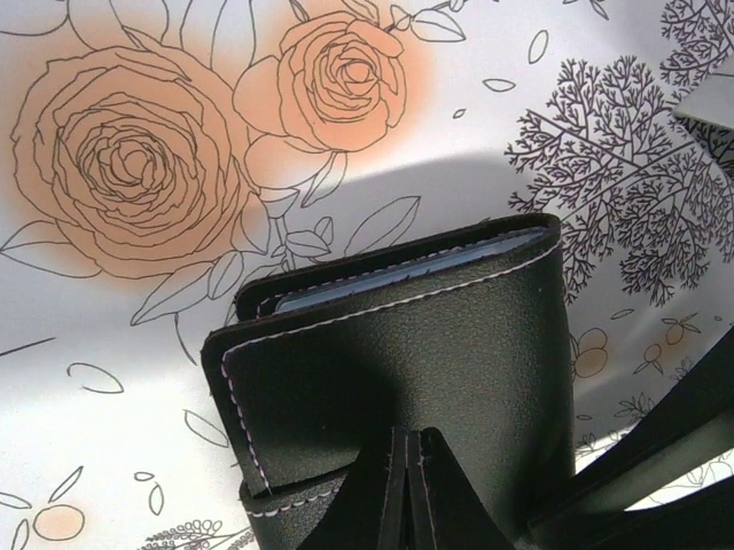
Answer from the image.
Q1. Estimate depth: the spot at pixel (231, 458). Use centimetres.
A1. Close to 11.5 cm.

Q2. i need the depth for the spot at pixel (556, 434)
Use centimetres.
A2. It's 12.1 cm away.

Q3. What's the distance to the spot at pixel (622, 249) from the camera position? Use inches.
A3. That's 5.0 in.

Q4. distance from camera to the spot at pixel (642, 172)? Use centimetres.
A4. Approximately 12.3 cm.

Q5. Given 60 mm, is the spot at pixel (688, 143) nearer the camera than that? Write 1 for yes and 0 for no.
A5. 0

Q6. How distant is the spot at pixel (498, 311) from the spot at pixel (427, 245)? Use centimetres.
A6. Close to 2.1 cm.

